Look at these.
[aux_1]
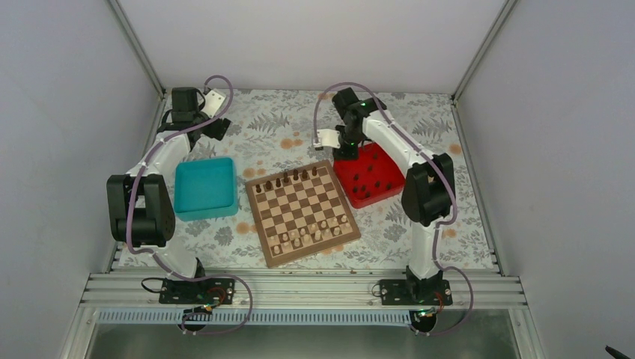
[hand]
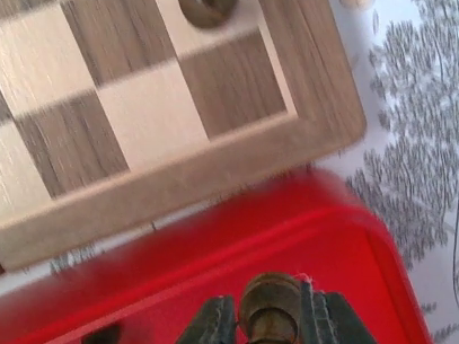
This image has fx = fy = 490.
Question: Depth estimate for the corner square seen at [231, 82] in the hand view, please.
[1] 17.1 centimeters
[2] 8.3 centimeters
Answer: 1

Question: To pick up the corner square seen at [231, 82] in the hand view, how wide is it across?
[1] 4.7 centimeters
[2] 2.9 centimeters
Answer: 2

